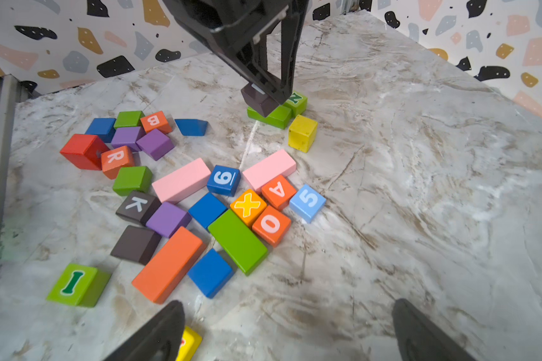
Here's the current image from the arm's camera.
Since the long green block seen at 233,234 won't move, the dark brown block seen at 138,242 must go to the right in the image to meet it.
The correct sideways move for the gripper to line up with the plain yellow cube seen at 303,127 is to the right.
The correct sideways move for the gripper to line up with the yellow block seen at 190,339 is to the left.
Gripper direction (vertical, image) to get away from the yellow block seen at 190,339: up.
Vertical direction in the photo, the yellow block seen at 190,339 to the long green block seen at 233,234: up.
